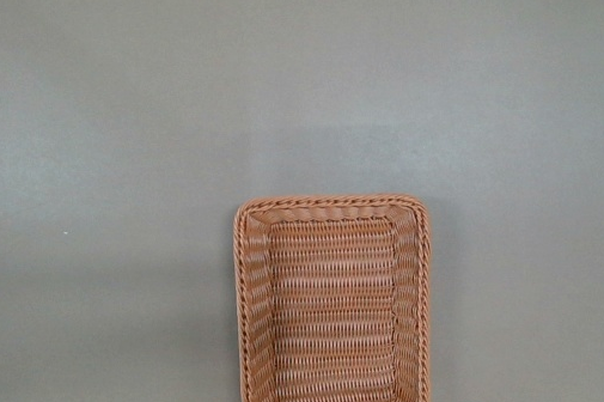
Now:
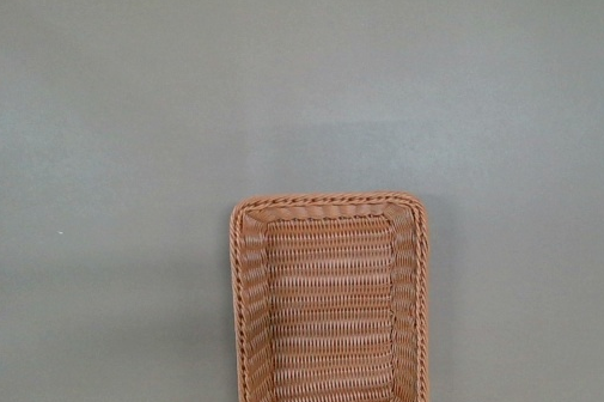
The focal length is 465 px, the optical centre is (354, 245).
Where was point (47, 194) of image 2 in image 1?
[52, 194]
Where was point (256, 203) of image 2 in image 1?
[260, 205]
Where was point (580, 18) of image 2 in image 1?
[581, 24]
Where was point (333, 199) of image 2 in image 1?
[336, 201]
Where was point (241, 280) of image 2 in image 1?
[244, 281]
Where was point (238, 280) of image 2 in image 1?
[242, 281]
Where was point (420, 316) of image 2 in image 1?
[422, 318]
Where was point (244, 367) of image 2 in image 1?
[247, 368]
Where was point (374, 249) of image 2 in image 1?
[377, 251]
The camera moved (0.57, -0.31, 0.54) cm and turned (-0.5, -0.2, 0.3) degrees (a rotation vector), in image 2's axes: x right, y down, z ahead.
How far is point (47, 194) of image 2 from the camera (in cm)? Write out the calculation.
In image 1: (52, 194)
Lens distortion: small
Corrected for the turn = (52, 194) rotated by (0.5, 0.2, -0.3) degrees = (54, 192)
Parallax in x = 54 - 47 = 7 px, too small to triangulate
Estimated depth ~ 60.2 cm
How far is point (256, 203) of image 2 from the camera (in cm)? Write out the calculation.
In image 1: (260, 205)
Lens distortion: small
Corrected for the turn = (260, 205) rotated by (0.5, 0.2, -0.3) degrees = (261, 201)
Parallax in x = 261 - 256 = 5 px, too small to triangulate
Estimated depth ~ 57.9 cm
